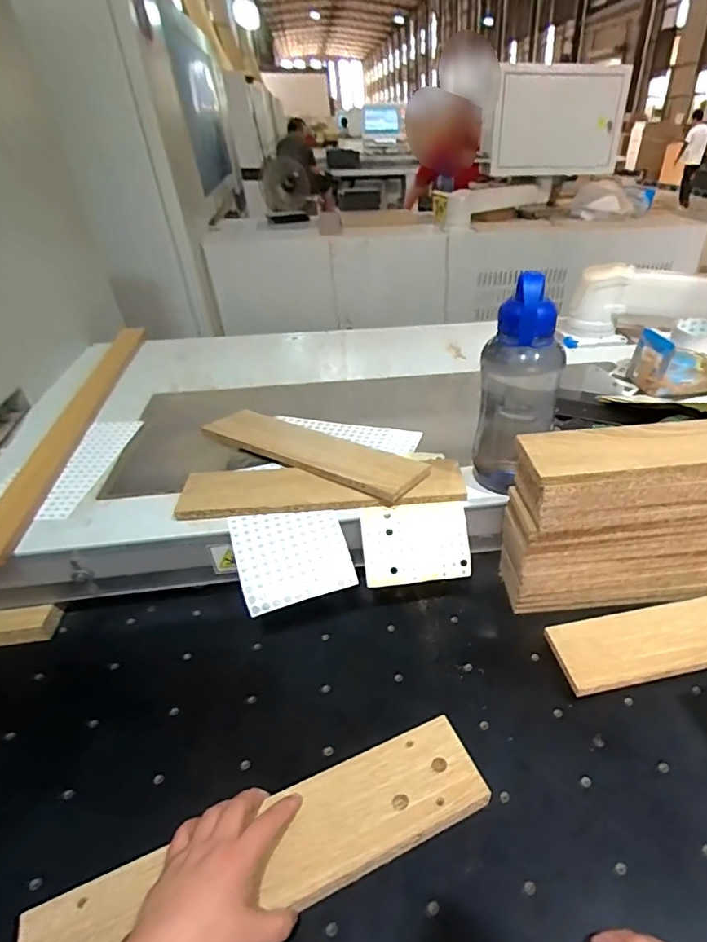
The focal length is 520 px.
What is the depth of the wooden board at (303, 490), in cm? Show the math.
Opposite edges: (178, 497), (463, 478)
True size ≈ 39.0 cm
Apparent size = sqrt((463 - 178)^2 + (497 - 478)^2) = 286 px
Distance from the camera = focal length * true size / apparent size = 520 * 39.0 / 286 = 70.9 cm
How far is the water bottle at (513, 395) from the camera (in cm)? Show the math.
Opposite edges: (540, 271), (494, 492)
True size ≈ 27.4 cm
Apparent size = sqrt((540 - 494)^2 + (492 - 271)^2) = 226 px
Distance from the camera = focal length * true size / apparent size = 520 * 27.4 / 226 = 63.0 cm
